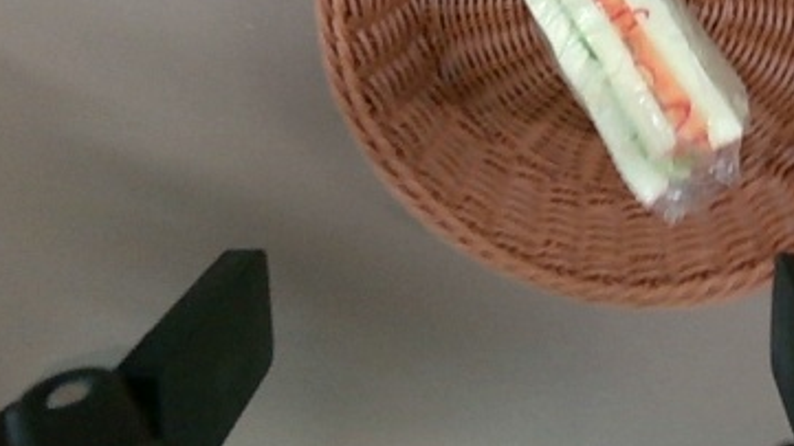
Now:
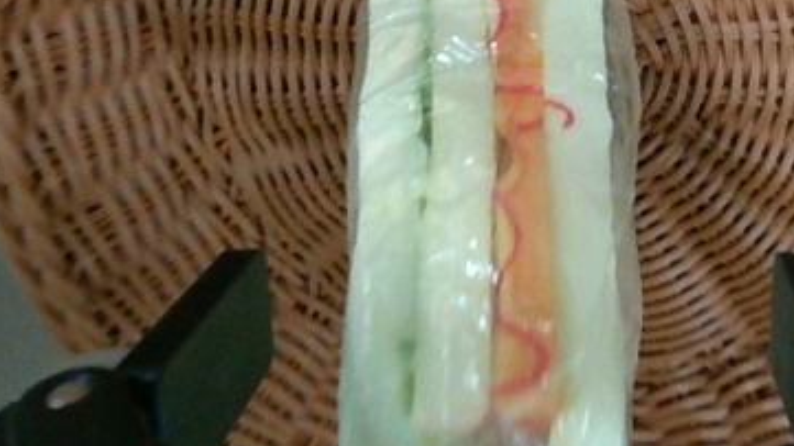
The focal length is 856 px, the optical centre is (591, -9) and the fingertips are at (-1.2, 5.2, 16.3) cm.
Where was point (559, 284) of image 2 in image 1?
[676, 76]
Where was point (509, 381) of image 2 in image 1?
[679, 123]
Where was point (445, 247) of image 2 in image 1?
[623, 87]
